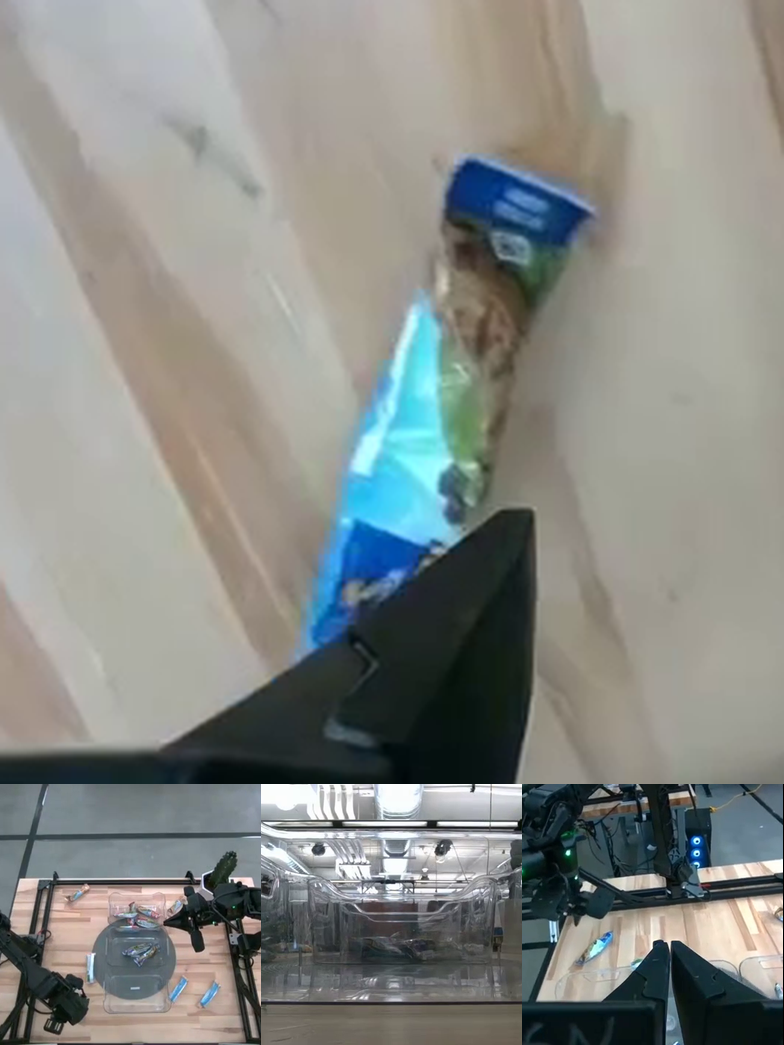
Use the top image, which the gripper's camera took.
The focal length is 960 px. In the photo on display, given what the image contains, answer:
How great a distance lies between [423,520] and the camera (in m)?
0.224

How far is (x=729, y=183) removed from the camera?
0.237m

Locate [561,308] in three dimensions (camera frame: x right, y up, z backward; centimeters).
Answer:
(4.3, 2.1, -24.0)

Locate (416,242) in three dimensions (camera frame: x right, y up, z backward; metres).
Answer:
(0.007, 0.036, -0.233)

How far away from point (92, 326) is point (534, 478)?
11.1cm

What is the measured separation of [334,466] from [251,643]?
0.049m

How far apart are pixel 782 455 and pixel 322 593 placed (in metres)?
0.130

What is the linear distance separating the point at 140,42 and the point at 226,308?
0.059m

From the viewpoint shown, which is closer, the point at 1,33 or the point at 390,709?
the point at 390,709

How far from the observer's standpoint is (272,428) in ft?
0.782

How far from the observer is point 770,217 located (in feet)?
0.789

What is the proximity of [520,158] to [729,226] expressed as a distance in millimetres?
59

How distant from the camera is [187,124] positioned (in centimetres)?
22.2

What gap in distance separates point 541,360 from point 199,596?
0.332 ft

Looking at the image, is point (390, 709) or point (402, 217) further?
point (402, 217)

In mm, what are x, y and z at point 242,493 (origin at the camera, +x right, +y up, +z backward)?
(-34, -24, -241)

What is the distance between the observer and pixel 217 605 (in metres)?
0.246

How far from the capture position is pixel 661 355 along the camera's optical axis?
24.5 cm

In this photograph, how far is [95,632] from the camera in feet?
0.801

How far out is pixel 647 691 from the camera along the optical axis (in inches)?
10.46
